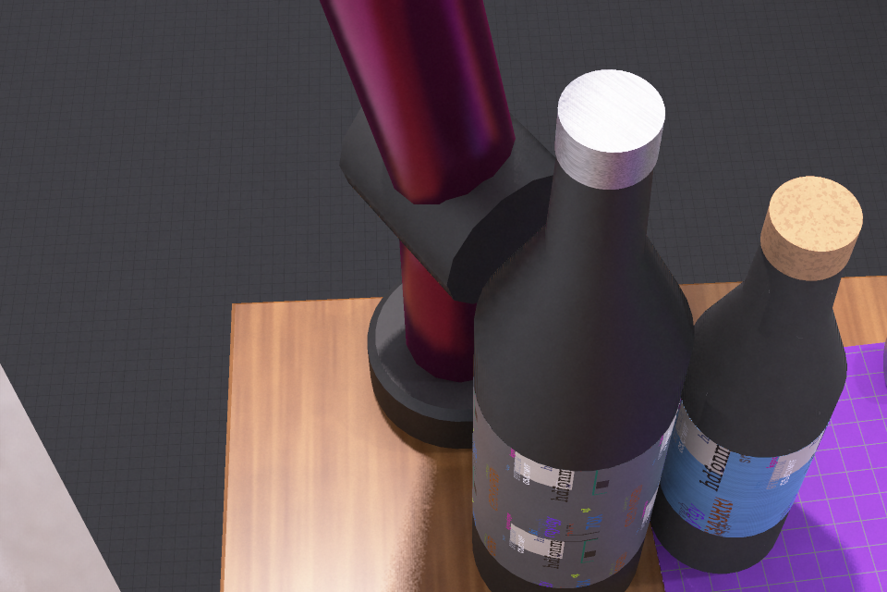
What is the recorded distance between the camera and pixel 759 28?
2100 mm

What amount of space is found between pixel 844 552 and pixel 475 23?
1.054ft

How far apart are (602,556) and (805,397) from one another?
111 mm

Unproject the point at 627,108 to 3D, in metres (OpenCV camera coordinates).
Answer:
(0.052, -0.052, 0.413)

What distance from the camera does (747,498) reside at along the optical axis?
58.9 cm

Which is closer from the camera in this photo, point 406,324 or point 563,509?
point 563,509

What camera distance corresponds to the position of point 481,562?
2.111ft

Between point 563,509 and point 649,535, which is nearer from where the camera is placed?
point 563,509

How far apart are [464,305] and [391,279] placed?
1.261 meters

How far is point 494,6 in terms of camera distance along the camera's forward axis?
2128mm

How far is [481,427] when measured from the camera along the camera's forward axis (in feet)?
1.778

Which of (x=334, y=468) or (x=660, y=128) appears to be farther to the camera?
(x=334, y=468)

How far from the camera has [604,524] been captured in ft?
1.844

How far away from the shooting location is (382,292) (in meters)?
1.866

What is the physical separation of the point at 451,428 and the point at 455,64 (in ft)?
0.768

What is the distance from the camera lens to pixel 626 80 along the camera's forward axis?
16.49 inches

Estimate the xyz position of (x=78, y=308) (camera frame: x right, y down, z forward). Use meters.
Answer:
(-0.460, 0.016, 1.859)
